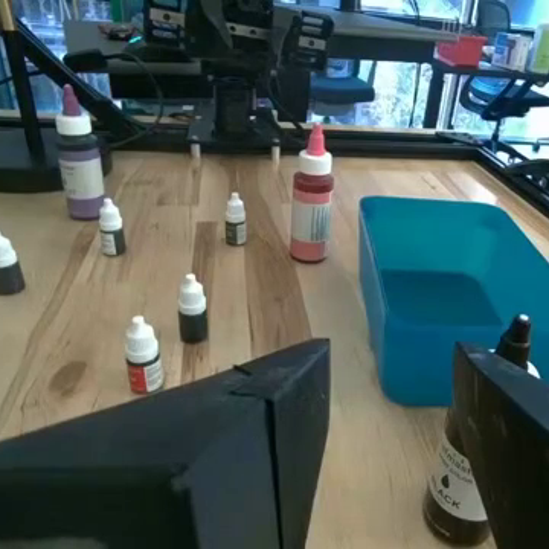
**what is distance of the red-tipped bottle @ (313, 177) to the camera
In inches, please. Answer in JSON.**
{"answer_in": 16.0}

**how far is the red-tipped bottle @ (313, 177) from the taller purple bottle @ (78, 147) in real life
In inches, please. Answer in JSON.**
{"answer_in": 8.6}

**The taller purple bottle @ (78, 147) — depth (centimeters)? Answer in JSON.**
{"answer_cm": 44.2}

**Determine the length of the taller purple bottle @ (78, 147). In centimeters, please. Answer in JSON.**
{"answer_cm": 11.9}

